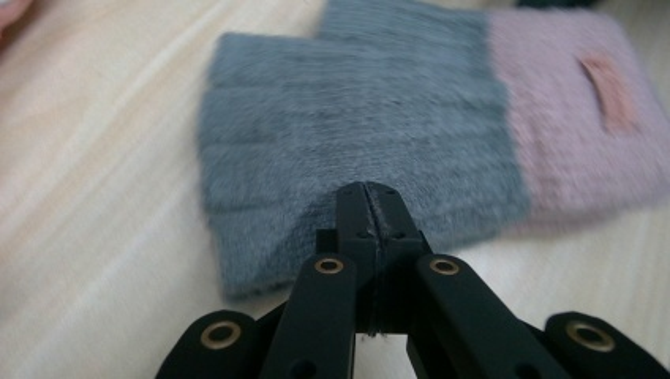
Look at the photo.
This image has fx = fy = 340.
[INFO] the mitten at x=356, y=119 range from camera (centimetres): 10.8
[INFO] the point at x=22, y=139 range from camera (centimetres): 12.0
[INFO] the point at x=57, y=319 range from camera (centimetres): 10.4
